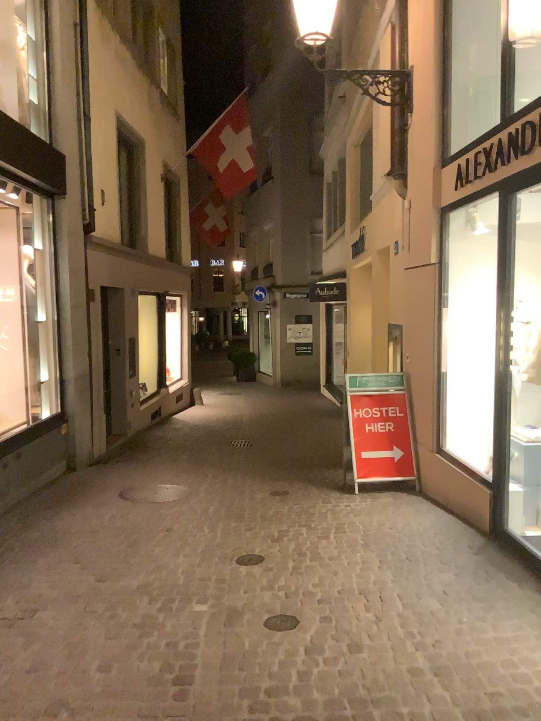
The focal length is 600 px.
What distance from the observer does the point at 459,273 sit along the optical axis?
460 centimetres

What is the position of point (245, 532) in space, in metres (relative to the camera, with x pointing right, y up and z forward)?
(-0.19, -1.41, 4.69)

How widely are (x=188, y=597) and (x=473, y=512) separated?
221 centimetres

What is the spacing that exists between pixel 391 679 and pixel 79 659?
147 centimetres

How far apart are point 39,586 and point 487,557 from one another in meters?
2.87

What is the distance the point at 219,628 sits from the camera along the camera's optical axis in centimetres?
317

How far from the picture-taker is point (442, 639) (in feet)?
9.80

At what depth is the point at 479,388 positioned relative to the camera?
440cm

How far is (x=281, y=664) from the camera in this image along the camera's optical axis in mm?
2803

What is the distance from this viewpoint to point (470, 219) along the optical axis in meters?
4.44

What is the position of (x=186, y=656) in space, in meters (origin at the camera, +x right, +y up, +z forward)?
(-0.40, -1.47, 2.90)

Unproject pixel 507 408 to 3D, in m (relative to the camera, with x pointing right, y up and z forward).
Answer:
(1.64, -0.39, 4.13)

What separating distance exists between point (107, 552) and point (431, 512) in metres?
2.59

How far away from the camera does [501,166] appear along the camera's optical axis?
4.05m

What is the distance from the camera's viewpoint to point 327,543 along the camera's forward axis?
438cm

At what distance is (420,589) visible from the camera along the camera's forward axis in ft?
11.7
